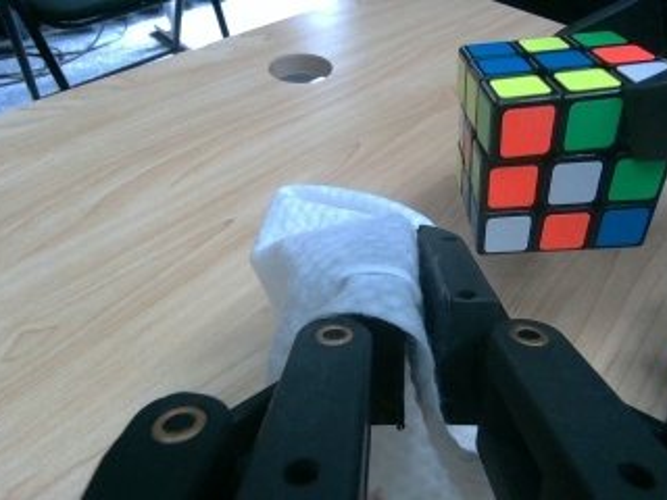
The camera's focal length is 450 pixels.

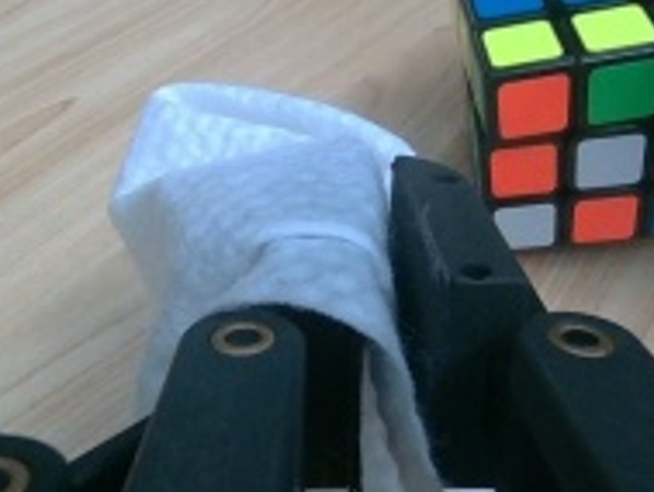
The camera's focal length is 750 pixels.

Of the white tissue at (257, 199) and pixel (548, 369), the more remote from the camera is the white tissue at (257, 199).
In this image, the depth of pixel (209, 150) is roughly 4.6 inches.
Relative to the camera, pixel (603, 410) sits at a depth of 2.4 inches.
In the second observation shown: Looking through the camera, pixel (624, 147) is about 6.5 inches away.
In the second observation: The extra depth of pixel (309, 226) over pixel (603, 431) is 1.3 inches.
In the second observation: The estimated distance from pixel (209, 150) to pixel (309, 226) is 1.2 inches.
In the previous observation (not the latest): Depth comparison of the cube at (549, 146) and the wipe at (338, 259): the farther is the cube.
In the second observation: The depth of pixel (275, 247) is 3.5 inches.
